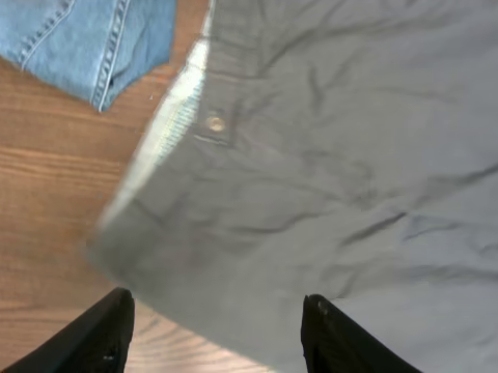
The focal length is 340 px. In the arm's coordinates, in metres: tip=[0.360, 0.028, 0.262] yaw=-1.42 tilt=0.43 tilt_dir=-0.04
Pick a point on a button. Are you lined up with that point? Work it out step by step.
Button: pixel (216, 123)
Spot straight below the gripper: (196, 210)
Error right in the image ~ 0.020 m
Error up in the image ~ 0.093 m
Image right, in the arm's axes = (cos(yaw), sin(yaw)) = (cos(-1.42), sin(-1.42)) = (0.150, -0.989)
Image up, in the arm's axes = (-sin(yaw), cos(yaw)) = (0.989, 0.150)
Move = error right * image right + error up * image up = 0.020 * (0.150, -0.989) + 0.093 * (0.989, 0.150) = (0.095, -0.006) m
Goal = tip + move = (0.360, 0.028) + (0.095, -0.006) = (0.455, 0.022) m
Distance to move = sqrt(0.095**2 + (-0.006)**2) = 0.095 m
Lined up (within 0.02 m)? 0.095 >= 0.02, so no
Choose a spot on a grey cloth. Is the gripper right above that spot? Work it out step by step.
Grey cloth: pixel (354, 187)
Spot straight below the gripper: (196, 210)
Error right in the image ~ 0.176 m
Error up in the image ~ 0.027 m
Image right, in the arm's axes = (cos(yaw), sin(yaw)) = (cos(-1.42), sin(-1.42)) = (0.150, -0.989)
Image up, in the arm's axes = (-sin(yaw), cos(yaw)) = (0.989, 0.150)
Move = error right * image right + error up * image up = 0.176 * (0.150, -0.989) + 0.027 * (0.989, 0.150) = (0.053, -0.170) m
Goal = tip + move = (0.360, 0.028) + (0.053, -0.170) = (0.413, -0.142) m
Distance to move = sqrt(0.053**2 + (-0.170)**2) = 0.178 m
Lined up (within 0.02 m)? 0.178 >= 0.02, so no
